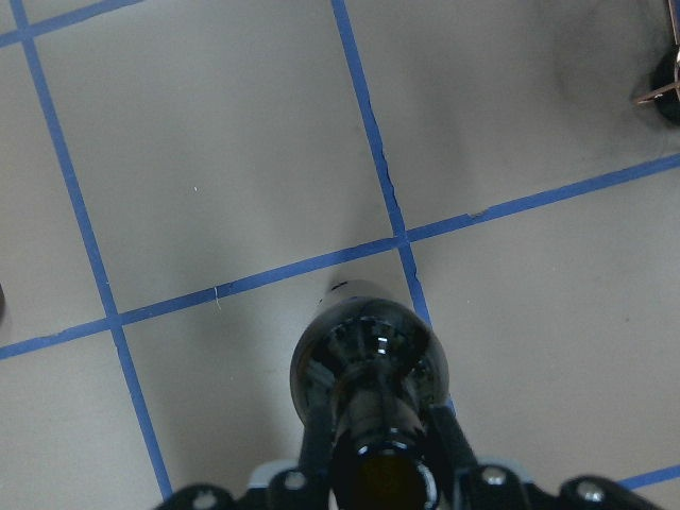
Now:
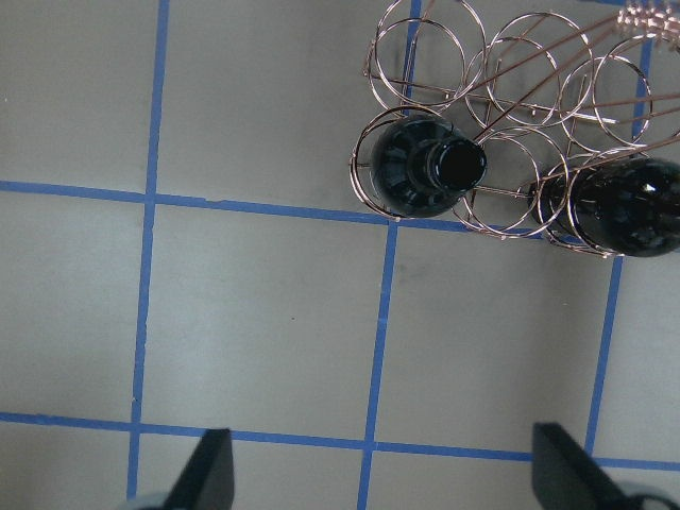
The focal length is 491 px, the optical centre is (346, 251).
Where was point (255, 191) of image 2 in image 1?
[526, 181]
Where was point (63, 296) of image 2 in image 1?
hidden
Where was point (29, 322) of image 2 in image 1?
hidden
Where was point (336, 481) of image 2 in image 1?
out of view
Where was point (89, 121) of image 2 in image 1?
[300, 177]
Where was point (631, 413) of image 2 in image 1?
out of view
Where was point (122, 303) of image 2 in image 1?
hidden
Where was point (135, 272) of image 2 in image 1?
hidden
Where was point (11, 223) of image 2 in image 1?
[252, 331]
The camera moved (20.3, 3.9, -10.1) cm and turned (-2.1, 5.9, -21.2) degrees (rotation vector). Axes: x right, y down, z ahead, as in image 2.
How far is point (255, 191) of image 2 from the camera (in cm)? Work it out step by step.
In image 1: (526, 181)
Lens distortion: small
Without the rotation = (526, 181) rotated by (2.1, -5.9, 21.2) degrees = (488, 224)
Disparity in x = 488 - 255 = 233 px
Pixels from centre = 488 - 346 = 142 px
Depth = (focal length · move right - pixels from centre · move ahead) / disparity = (491 · 20.3 - 142 · (-10.1)) / 233 = (9967.3 - (-1434.2)) / 233 = 11401.5 / 233 = 48.9 cm
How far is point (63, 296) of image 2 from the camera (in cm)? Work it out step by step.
In image 1: hidden, so can't triangulate
Depth by eye ≈ 49.5 cm
